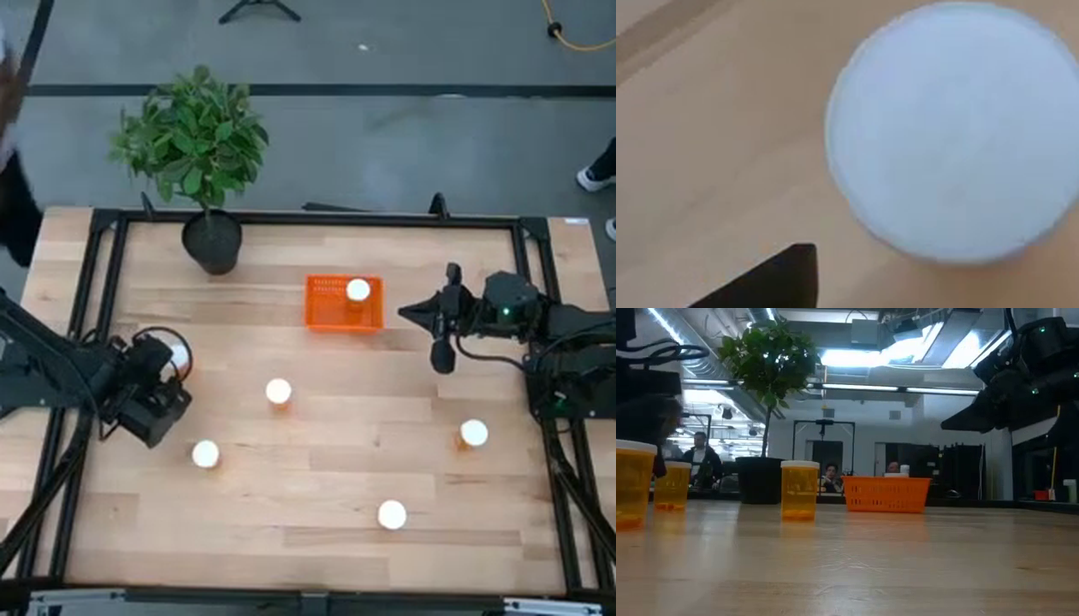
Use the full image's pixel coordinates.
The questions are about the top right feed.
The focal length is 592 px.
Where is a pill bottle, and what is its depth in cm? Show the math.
Position in the image: (961, 131)
Opposite edges: (962, 2), (962, 263)
Span in the image = 263 - 2 = 261 px
Actual span: about 4.7 cm
Distance from the camera = focal length * actual span / span in the image = 592 * 4.7 / 261 = 10.7 cm
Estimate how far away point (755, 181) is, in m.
0.170
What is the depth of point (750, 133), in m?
0.174
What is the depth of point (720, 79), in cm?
18.0
